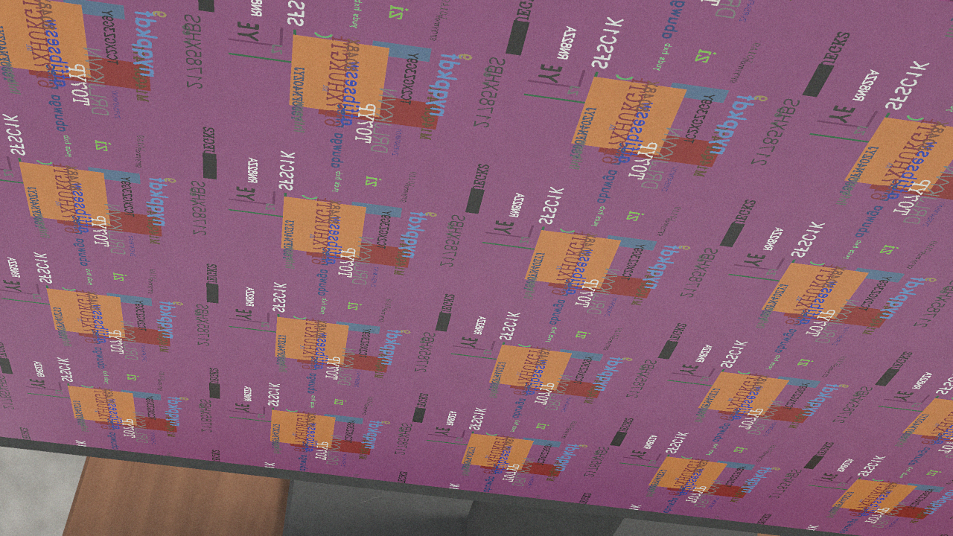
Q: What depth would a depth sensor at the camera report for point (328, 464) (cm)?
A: Approx. 56.9 centimeters.
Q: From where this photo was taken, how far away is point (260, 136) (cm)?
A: Approx. 38.6 centimeters.
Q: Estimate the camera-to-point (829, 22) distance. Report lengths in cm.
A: Approx. 33.3 centimeters.
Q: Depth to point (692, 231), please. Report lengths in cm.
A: Approx. 41.1 centimeters.
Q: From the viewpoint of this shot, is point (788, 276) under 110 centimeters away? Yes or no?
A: Yes.
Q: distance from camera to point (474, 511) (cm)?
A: Approx. 67.5 centimeters.
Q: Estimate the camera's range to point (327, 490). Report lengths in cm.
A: Approx. 69.9 centimeters.
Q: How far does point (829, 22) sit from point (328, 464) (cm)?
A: Approx. 29.8 centimeters.
